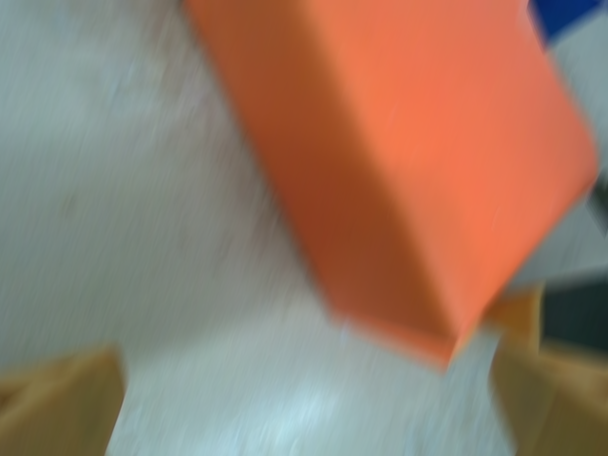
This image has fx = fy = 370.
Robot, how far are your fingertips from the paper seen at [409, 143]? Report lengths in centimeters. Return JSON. {"estimate_cm": 7.7}
